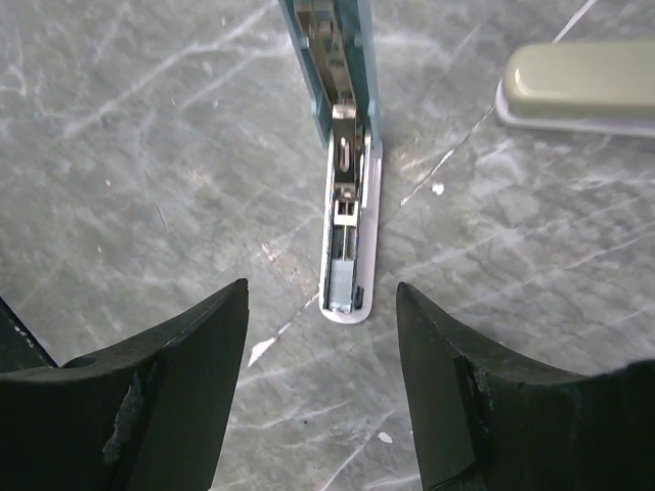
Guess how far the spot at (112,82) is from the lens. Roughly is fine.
Approximately 10 inches

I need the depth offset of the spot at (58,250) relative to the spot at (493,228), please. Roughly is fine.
Approximately 2 inches

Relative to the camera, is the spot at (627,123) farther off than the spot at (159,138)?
Nope

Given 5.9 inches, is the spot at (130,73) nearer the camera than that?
Nope

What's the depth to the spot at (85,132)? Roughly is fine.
Approximately 10 inches

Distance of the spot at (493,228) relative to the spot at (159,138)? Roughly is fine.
Approximately 8 inches

